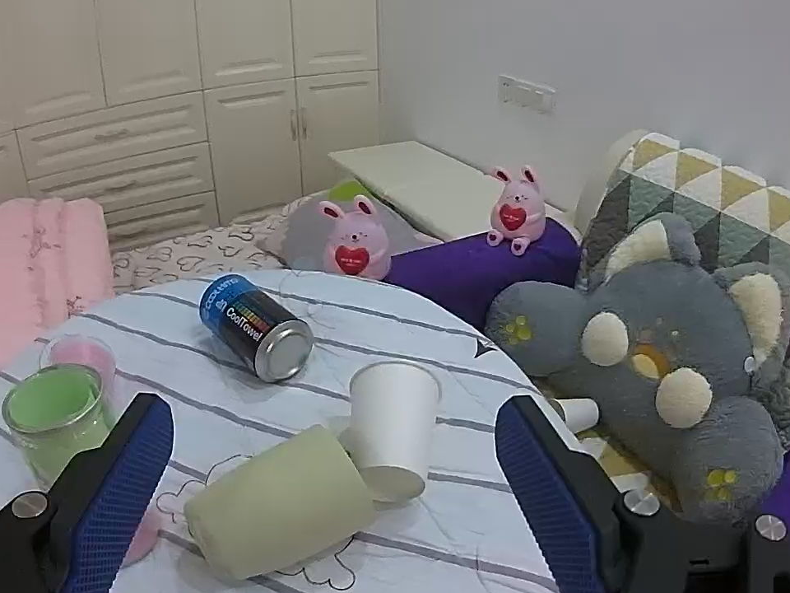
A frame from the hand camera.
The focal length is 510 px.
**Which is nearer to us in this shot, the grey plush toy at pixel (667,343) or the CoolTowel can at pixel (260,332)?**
The CoolTowel can.

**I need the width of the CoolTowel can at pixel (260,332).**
Approximately 5.9 centimetres.

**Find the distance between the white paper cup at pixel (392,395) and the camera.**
Approximately 34.5 centimetres.

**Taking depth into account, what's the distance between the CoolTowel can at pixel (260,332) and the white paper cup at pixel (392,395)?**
Approximately 13.9 centimetres.

